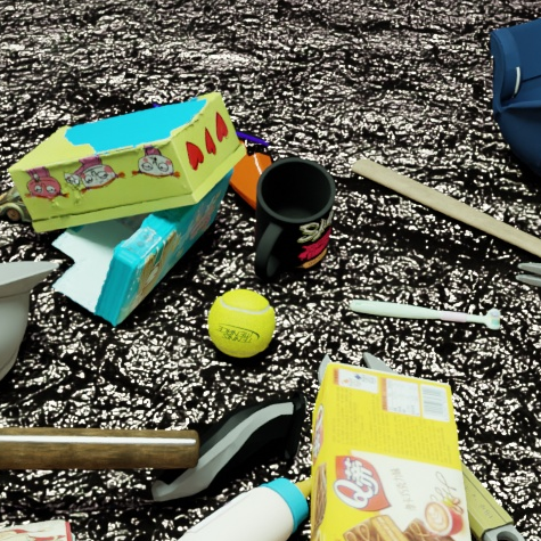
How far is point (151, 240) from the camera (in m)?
1.058
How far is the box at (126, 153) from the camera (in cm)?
109.6
